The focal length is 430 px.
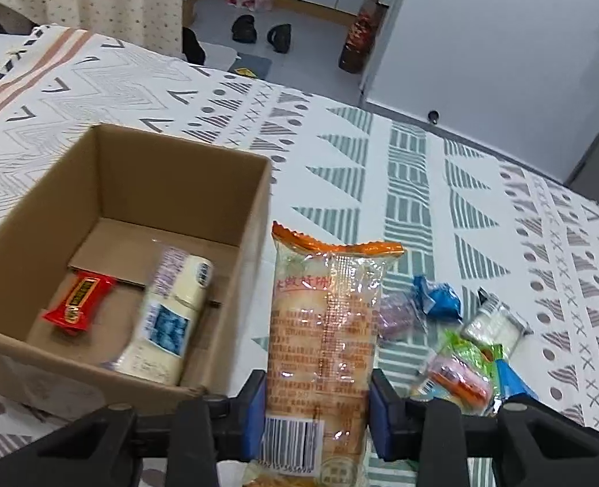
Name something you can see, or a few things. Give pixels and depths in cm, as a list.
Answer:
- cardboard box (231, 296): 21.2 cm
- patterned tablecloth (438, 215): 48.7 cm
- long orange bread packet (323, 331): 13.5 cm

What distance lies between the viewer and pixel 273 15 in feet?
7.533

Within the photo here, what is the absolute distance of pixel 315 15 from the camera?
8.004 feet

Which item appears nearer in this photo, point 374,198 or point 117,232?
point 117,232

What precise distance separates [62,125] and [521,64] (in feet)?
4.826

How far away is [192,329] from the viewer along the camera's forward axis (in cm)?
27.9

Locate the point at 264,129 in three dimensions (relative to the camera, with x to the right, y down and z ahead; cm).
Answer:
(-4.6, -14.7, 54.3)

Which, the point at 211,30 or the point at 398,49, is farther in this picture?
the point at 211,30

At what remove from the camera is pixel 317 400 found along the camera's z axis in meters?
0.127

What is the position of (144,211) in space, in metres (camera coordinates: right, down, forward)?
(-0.135, -0.029, 0.355)

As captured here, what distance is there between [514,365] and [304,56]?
1.868m

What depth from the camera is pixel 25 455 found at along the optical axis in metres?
0.062

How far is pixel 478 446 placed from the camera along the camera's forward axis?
0.086m

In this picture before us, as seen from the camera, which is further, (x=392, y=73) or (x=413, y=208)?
(x=392, y=73)

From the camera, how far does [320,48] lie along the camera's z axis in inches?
80.55

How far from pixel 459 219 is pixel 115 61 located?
1.867 feet

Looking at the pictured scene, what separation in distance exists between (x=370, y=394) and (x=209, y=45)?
196.4cm

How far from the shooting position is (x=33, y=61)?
1.855ft
